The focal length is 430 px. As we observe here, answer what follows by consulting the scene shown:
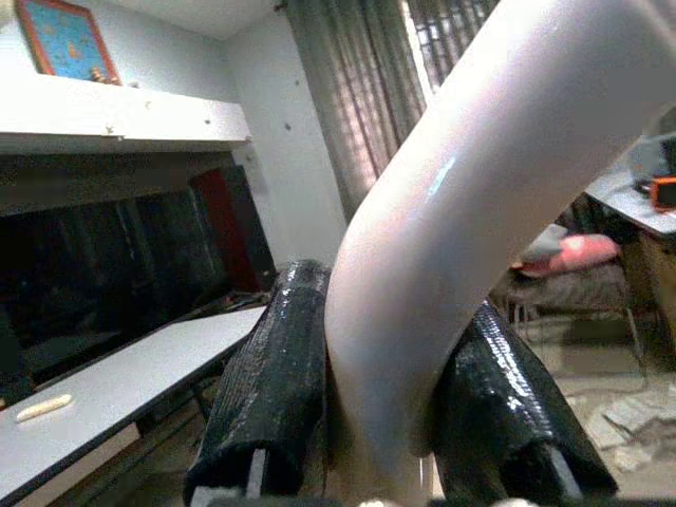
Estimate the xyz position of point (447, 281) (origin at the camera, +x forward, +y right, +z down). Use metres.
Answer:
(0.058, 0.015, 0.005)

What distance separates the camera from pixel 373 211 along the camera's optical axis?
0.062 meters

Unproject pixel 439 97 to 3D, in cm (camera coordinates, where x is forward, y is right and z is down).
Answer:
(6.3, 1.5, -2.2)

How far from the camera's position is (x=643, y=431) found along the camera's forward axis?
3.394 feet

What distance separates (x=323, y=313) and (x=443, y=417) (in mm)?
24

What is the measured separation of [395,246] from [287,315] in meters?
0.020

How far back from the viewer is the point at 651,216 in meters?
1.036

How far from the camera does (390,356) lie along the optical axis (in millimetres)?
60

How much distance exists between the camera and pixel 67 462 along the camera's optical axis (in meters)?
0.775

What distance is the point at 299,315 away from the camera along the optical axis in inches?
2.58

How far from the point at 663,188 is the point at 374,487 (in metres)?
1.220

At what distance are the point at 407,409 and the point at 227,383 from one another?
1.04 inches

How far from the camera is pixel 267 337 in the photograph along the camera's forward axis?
6.1 cm

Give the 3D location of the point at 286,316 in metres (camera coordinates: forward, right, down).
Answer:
(0.065, -0.008, 0.010)

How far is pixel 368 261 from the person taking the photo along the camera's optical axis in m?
0.060

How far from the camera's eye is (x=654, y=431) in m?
1.020
